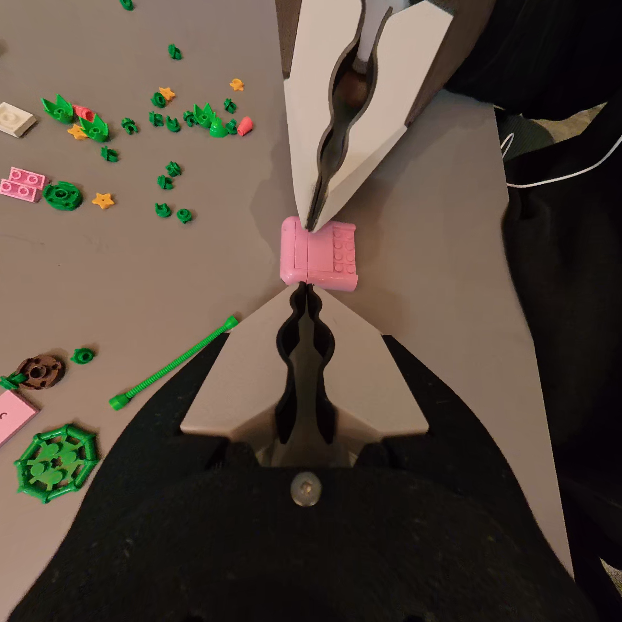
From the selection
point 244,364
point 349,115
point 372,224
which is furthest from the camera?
point 349,115

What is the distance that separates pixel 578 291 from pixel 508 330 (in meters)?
0.049

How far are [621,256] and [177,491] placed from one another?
0.263 m

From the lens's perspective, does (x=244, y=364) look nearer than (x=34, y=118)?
Yes

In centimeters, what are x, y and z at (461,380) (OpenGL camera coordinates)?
(9.8, -4.5, -17.0)

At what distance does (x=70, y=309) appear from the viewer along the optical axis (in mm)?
133

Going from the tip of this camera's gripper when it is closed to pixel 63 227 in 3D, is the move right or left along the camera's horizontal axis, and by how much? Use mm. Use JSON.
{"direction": "left", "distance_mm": 135}

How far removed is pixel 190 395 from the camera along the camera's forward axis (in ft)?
0.240

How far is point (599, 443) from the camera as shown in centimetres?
16.0

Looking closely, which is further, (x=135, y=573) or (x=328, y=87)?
(x=328, y=87)

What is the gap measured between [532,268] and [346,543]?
0.230 m

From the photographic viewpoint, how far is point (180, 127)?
176 millimetres

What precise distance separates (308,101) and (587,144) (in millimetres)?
242

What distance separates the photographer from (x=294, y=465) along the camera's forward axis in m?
0.136

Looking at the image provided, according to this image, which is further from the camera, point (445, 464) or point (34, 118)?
point (34, 118)

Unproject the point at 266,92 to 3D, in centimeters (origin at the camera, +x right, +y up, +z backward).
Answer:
(-3.4, 16.8, -20.1)

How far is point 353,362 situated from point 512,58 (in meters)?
0.317

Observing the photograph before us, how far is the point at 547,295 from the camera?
18.6 cm

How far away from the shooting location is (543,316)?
18.7 cm

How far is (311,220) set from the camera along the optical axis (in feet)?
0.460

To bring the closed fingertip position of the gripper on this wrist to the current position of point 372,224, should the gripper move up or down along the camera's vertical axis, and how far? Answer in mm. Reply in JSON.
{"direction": "up", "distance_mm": 48}

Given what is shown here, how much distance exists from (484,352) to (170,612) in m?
0.200

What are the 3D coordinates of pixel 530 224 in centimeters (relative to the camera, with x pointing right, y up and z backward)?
(16.8, 6.6, -19.9)

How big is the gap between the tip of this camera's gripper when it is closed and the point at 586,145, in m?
0.256

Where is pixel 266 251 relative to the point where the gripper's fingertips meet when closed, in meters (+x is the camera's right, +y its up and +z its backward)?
(-0.028, 0.023, -0.012)

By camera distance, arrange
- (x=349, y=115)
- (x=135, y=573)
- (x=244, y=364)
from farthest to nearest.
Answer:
(x=349, y=115), (x=244, y=364), (x=135, y=573)

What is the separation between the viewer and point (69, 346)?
0.128 metres
